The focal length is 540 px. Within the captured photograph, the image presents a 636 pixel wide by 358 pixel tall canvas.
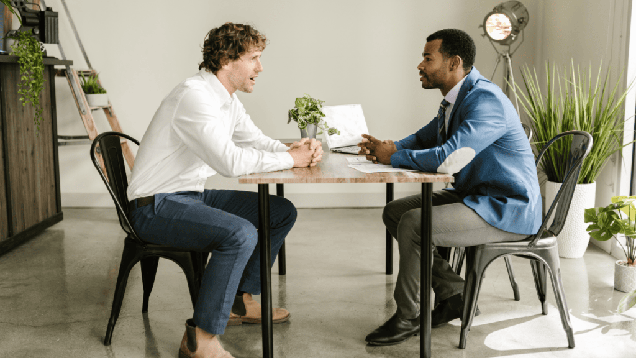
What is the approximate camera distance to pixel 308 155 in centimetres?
210

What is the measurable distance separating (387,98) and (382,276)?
2148mm

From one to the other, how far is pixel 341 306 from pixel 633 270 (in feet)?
4.86

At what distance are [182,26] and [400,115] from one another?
6.69 ft

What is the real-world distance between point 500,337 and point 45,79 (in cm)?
345

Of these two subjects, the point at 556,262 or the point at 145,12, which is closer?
the point at 556,262

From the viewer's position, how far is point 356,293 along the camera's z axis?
2.81 meters

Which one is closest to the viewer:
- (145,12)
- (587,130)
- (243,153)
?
(243,153)

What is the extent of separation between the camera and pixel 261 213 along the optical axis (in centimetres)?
193

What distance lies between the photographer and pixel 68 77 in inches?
161

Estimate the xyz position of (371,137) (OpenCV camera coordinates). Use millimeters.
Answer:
(228, -180, 2336)

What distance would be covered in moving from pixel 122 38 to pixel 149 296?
2713mm

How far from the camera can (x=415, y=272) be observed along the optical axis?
2.11 m

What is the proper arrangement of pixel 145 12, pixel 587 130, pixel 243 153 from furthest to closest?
pixel 145 12 → pixel 587 130 → pixel 243 153

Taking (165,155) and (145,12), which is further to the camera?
(145,12)

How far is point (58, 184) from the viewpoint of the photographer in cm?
415

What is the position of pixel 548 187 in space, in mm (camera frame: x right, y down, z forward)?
(1453, 53, 3424)

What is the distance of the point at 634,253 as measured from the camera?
2.88 metres

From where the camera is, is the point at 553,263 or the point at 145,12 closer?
the point at 553,263

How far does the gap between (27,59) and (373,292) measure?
254cm

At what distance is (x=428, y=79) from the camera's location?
2330 mm

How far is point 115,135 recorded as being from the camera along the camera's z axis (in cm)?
236

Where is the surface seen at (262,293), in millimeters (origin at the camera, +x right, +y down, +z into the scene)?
(-203, 416, 1986)
